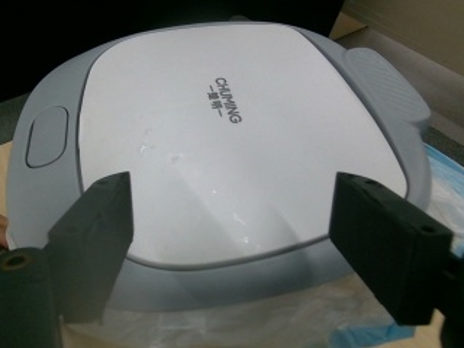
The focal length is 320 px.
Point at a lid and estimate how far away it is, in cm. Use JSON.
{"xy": [222, 112], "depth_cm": 16.3}
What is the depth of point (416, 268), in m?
0.068
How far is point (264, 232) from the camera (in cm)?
12.4
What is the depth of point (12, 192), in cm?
14.6
